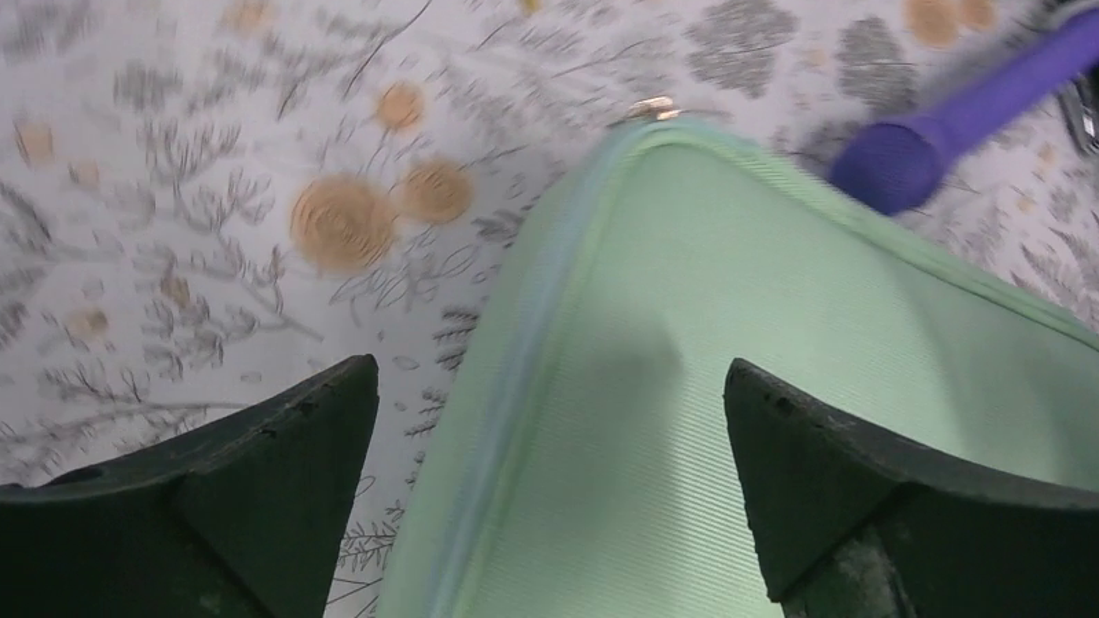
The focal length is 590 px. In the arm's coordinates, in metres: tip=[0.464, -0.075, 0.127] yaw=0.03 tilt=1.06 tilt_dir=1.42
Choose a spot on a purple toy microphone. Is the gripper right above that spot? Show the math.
Purple toy microphone: pixel (901, 153)
Spot straight below the gripper: (545, 368)
Gap right in the picture ≈ 0.192 m
Gap up in the picture ≈ 0.104 m
Picture right, in the arm's axes = (cos(yaw), sin(yaw)) = (cos(0.03), sin(0.03)) = (1.000, 0.030)
Picture up, in the arm's axes = (-sin(yaw), cos(yaw)) = (-0.030, 1.000)
Move = gap right × picture right + gap up × picture up = 0.192 × (1.000, 0.030) + 0.104 × (-0.030, 1.000) = (0.189, 0.110) m
Target = tip + move = (0.464, -0.075) + (0.189, 0.110) = (0.653, 0.035) m
Length of the move = √(0.189² + 0.110²) = 0.219 m
Lined up (within 0.02 m)? 0.219 ≥ 0.02, so no
